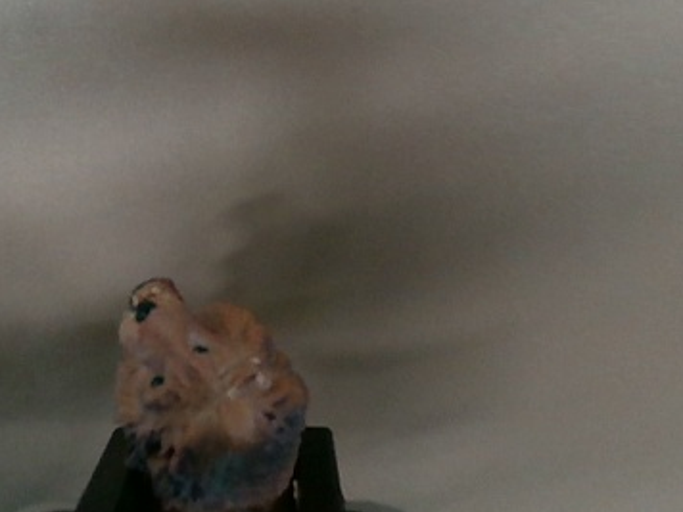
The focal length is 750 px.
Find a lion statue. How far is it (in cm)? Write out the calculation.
Position in the image: (208, 422)
Opposite edges: (131, 460), (296, 460)
Size in the image = 296 - 131 = 165 px
True size ≈ 3.1 cm
Distance = focal length × true size / size in the image = 750 × 3.1 / 165 = 14.1 cm
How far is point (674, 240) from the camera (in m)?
0.185
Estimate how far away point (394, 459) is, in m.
0.206
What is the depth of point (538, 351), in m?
0.195
